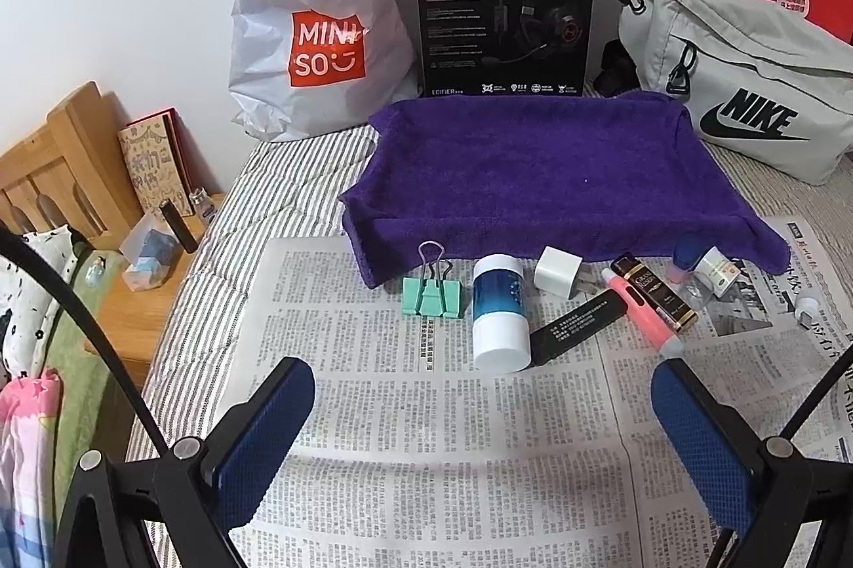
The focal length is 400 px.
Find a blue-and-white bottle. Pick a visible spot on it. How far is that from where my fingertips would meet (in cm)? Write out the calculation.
Where the fingertips would meet: at (483, 351), depth ≈ 13.1 cm
Blue-and-white bottle: at (501, 312), depth ≈ 24.6 cm
Ahead = object depth − fingertip depth = 24.6 − 13.1 = 11.5 cm
Right of the fingertips ≈ 1.1 cm
Down from the fingertips ≈ 0.6 cm
Straight-line distance = √(ahead² + right² + down²) = √(11.5² + 1.1² + 0.6²) = 11.6 cm
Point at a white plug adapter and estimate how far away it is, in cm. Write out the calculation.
Location: (558, 271)
Edges: (560, 297), (575, 255)
Apparent span = √((575 − 560)² + (297 − 255)²) = 45 px
Physical span ≈ 3.2 cm
Depth = focal length × physical span ÷ apparent span = 400 × 3.2 ÷ 45 = 28.4 cm
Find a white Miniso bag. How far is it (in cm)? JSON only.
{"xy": [307, 34], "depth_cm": 35.7}
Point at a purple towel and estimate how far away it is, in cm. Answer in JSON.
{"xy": [543, 171], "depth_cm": 38.9}
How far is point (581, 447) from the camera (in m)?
0.21
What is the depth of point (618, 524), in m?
0.18
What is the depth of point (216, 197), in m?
0.68
